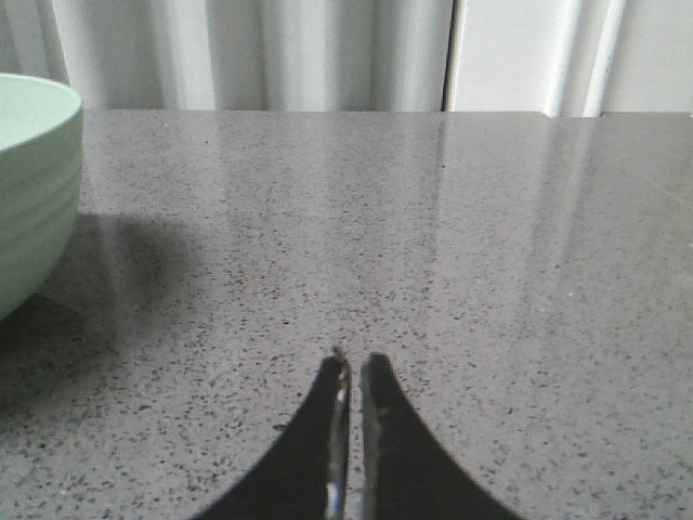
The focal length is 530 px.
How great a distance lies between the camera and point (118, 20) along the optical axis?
58.8 cm

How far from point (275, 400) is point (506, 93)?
0.54 meters

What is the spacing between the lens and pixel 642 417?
0.676ft

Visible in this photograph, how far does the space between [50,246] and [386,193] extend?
0.24m

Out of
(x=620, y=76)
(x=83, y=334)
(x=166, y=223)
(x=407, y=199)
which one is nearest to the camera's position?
(x=83, y=334)

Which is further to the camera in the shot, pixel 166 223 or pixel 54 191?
pixel 166 223

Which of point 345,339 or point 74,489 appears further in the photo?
point 345,339

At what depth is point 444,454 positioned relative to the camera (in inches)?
3.00

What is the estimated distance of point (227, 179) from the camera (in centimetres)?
42.5

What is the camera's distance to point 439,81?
634 millimetres

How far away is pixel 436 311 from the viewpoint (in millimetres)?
267

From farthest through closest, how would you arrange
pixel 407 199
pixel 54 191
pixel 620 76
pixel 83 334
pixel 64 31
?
pixel 620 76
pixel 64 31
pixel 407 199
pixel 83 334
pixel 54 191

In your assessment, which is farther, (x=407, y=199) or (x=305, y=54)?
(x=305, y=54)

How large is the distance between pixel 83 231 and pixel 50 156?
152 millimetres

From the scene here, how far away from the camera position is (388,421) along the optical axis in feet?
0.28

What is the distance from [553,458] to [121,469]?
0.487 ft

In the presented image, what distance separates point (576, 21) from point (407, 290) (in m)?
0.47

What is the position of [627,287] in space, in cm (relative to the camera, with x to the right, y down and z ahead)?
(15.1, 2.1, 29.1)

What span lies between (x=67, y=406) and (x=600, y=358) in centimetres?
22.2

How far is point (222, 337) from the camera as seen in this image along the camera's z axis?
0.803 feet

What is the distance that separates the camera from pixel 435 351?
0.24 m

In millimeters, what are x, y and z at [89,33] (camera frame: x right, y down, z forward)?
(-284, -234, 581)

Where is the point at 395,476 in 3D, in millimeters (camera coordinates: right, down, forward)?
(6, 30, 70)
